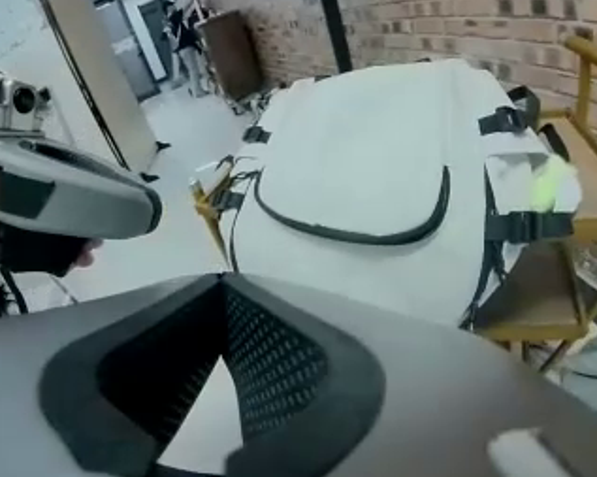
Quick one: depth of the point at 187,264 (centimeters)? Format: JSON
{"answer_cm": 135}
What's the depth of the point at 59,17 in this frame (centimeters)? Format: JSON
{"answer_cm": 100}
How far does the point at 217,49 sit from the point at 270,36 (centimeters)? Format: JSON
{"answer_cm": 59}
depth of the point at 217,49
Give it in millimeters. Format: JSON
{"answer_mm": 2114}
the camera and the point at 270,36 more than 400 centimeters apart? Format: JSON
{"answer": false}
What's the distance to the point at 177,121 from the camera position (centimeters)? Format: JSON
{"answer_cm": 297}
